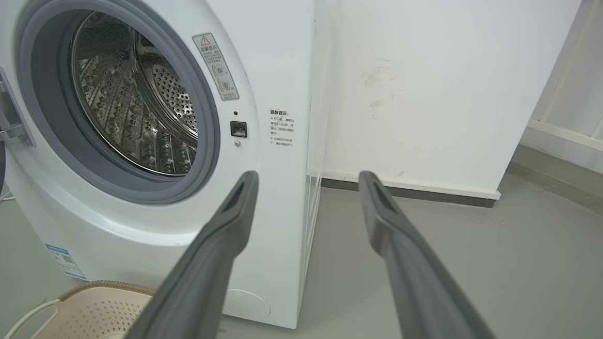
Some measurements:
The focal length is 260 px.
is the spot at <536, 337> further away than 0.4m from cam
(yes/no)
yes
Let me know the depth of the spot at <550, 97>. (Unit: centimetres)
Its depth is about 117.3cm.
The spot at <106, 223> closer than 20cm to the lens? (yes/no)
no
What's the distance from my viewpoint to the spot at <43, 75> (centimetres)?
Around 39.8cm.
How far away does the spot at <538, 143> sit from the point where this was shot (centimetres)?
I'd estimate 130.3cm.
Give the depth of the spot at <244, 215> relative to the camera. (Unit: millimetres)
Close to 90mm.
